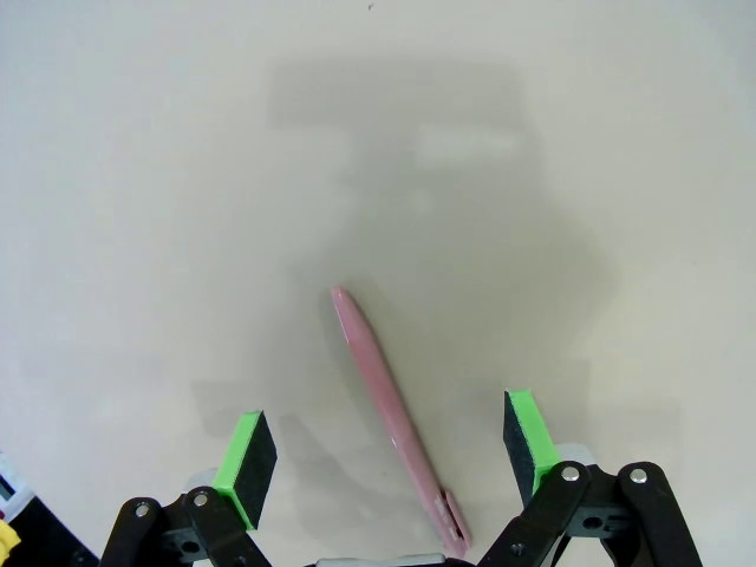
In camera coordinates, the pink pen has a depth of 169 millimetres.
